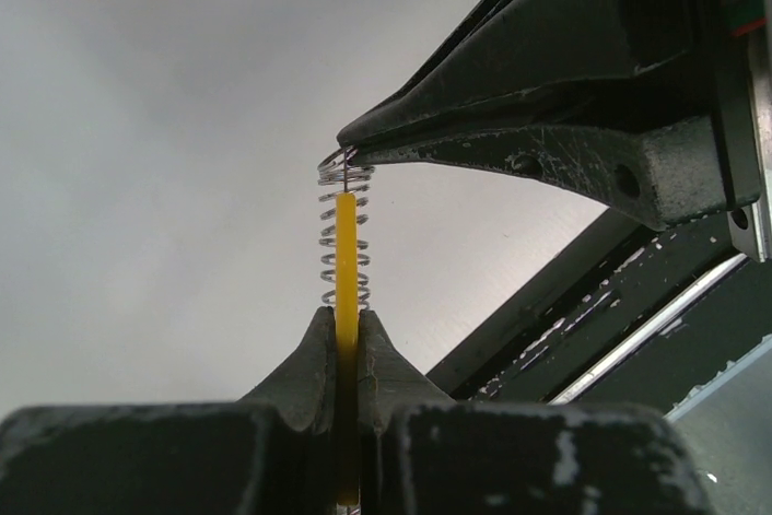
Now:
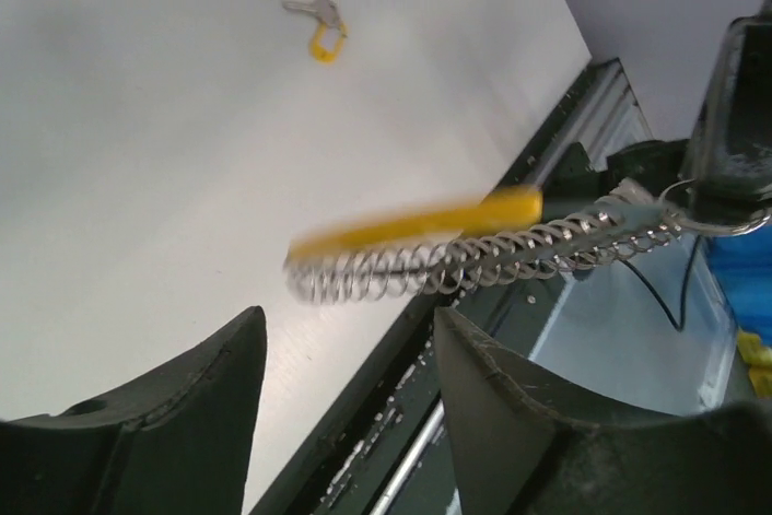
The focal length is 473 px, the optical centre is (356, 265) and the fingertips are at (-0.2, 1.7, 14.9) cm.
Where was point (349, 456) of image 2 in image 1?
[547, 330]
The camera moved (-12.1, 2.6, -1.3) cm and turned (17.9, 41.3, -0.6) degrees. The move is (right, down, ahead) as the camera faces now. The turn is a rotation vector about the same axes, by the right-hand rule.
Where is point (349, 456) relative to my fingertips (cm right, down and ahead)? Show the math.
Match in image 1: (547, 330)
Lens distortion: small
Corrected for the turn = (547, 330) rotated by (-17.9, -41.3, 0.6) degrees = (187, 497)
Disparity in x = 187 − 349 = -162 px
Pixels from centre = 187 − 356 = -169 px
Depth = (focal length × move right − pixels from centre × move ahead) / disparity = (473 × (-12.1) − (-169) × (-1.3)) / (-162) = (-5723.3 − 219.7) / (-162) = -5943 / (-162) = 36.7 cm
Right of the camera = (x − centre x) × depth / focal length = (349 − 356) × 36.7 / 473 = -0.5 cm
Down from the camera = (y − centre y) × depth / focal length = (456 − 265) × 36.7 / 473 = 14.8 cm
Offset = (right, down, depth) − fingertips = (-0.5, 14.8, 36.7) − (-0.2, 1.7, 14.9) = (-0.3, 13.1, 21.8) cm
Is that point where the fingertips would close? no
